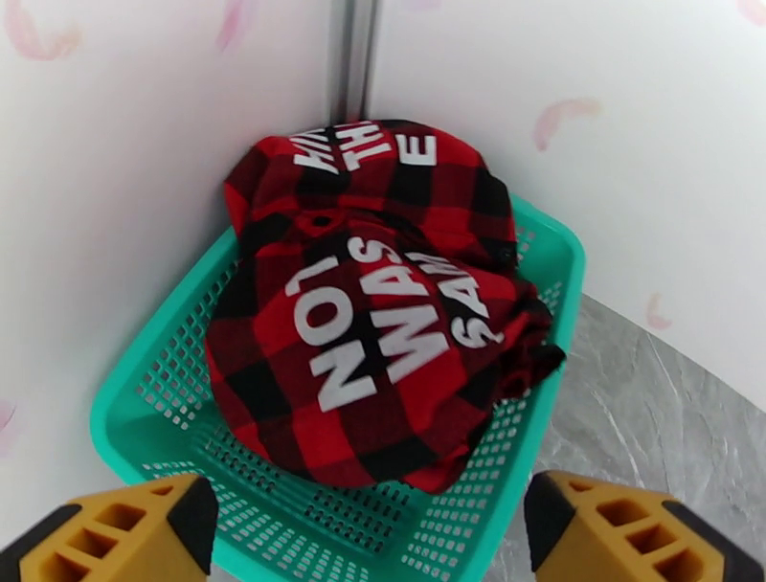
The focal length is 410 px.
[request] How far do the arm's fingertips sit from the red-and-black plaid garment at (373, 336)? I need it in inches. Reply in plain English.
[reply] I estimate 5.6 in.
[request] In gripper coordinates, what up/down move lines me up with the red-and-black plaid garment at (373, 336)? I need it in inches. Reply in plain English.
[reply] Move 1.5 in down.
